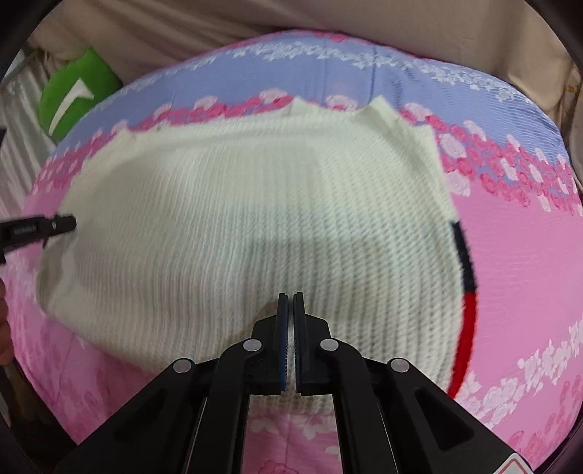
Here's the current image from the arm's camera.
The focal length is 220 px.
How far does the camera sit from the point at (x=267, y=128)? A rough figure will do.

approx. 0.20 m

From where the camera stands, is the point at (x=242, y=306) or the point at (x=205, y=82) closer?

the point at (x=242, y=306)

Which is closer: the point at (x=263, y=145), the point at (x=356, y=62)?

the point at (x=263, y=145)

